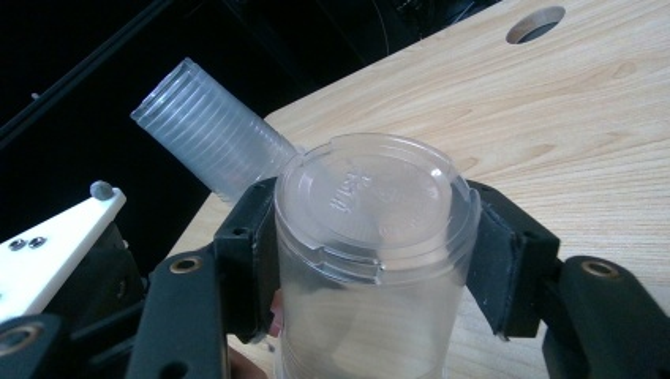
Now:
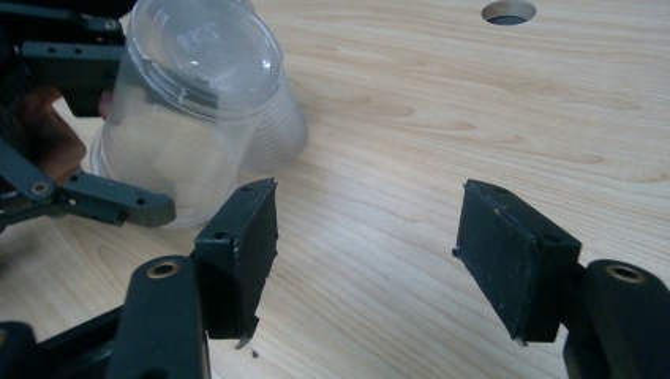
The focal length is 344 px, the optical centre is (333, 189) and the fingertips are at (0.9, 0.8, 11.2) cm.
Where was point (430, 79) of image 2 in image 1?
[482, 121]
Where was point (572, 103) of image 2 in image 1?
[665, 68]
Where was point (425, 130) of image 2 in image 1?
[499, 172]
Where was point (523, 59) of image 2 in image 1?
[575, 55]
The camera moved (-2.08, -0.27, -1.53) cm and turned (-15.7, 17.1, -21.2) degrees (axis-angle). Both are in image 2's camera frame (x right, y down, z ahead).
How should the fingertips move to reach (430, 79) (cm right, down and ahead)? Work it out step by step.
Same point in image 1: (482, 121)
Lens distortion: small
Corrected for the turn = (482, 121) rotated by (15.7, -17.1, 21.2) degrees = (410, 69)
Parallax in x = 410 - 430 = -20 px
Pixels from centre = 410 - 333 = 77 px
Depth = (focal length * move right - pixels from centre * move ahead) / parallax = (344 * (-2.08) - 77 * (-1.53)) / (-20) = (-715.52 - (-117.81)) / (-20) = -597.71 / (-20) = 29.9 cm
Right of the camera = (x - centre x) * depth / focal length = (430 - 333) * 29.9 / 344 = 8.4 cm
Down from the camera = (y - centre y) * depth / focal length = (79 - 189) * 29.9 / 344 = -9.6 cm
From the fingertips = (right, down, depth) - fingertips = (8.4, -9.6, 29.9) - (0.9, 0.8, 11.2) = (7.5, -10.4, 18.7) cm
Between the fingers? no
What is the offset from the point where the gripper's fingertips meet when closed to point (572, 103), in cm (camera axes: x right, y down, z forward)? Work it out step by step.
Same point in image 1: (665, 68)
Lens distortion: small, but the shift is too small to rely on once the turn is undone
Depth ≈ 25.5 cm
Right of the camera ≈ 17.9 cm
Down from the camera ≈ -6.5 cm
From the fingertips = (right, down, depth) - fingertips = (17.9, -6.5, 25.5) - (0.9, 0.8, 11.2) = (17.0, -7.3, 14.3) cm
Between the fingers? no
